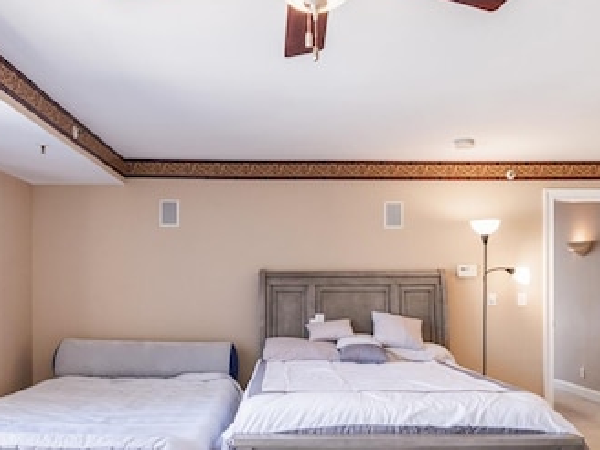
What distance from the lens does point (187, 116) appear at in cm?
390

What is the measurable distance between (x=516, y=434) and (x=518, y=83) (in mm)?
1964

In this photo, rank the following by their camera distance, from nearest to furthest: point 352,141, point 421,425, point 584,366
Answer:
point 421,425 < point 352,141 < point 584,366

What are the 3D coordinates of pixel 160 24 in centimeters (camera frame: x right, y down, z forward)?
(-63, -89, 257)

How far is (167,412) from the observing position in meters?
3.28

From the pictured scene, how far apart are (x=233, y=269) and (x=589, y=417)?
12.3ft

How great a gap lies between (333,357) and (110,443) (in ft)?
6.64

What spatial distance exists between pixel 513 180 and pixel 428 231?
0.93m

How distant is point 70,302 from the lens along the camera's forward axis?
5.02 meters

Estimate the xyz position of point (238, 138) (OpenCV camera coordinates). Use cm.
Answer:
(-48, -67, 444)

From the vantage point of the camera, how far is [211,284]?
5.06 m

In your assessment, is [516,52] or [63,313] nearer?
[516,52]

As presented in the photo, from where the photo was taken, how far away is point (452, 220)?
5.19 m

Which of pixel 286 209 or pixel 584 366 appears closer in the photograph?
pixel 286 209

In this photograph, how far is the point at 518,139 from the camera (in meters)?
4.48

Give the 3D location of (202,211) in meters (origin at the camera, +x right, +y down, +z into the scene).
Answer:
(-0.91, -0.11, 5.14)

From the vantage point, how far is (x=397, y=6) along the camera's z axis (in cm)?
243

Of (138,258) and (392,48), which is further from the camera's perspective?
(138,258)

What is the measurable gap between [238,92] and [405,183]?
2270 mm

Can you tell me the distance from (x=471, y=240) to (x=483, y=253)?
0.17 metres

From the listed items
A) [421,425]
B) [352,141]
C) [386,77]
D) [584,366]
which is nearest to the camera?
[421,425]

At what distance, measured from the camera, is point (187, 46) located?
2.80m

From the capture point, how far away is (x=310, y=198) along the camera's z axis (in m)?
5.17
